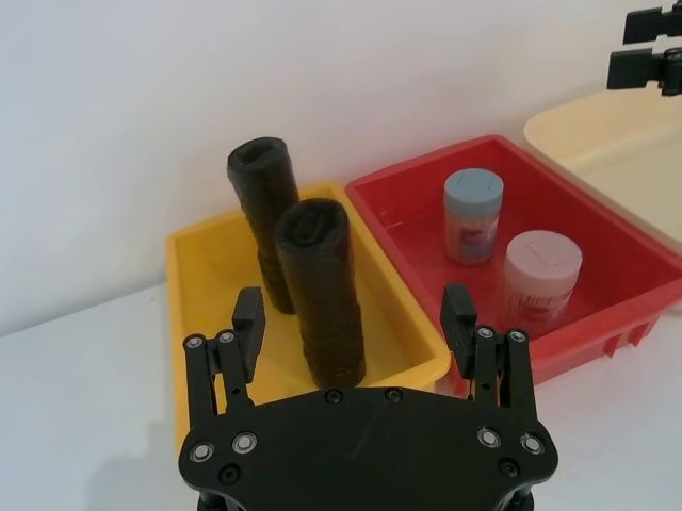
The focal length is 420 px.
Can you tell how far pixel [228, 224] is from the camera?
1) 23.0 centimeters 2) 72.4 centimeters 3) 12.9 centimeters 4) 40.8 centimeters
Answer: 4
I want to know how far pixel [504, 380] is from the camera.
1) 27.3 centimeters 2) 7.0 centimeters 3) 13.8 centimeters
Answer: 3
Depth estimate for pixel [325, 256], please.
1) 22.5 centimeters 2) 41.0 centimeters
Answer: 1
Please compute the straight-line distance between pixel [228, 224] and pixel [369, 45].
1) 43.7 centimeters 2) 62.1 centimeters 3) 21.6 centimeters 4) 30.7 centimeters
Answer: 3
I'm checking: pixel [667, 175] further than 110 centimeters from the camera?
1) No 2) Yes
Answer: 1
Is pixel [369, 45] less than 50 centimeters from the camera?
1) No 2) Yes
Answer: 2
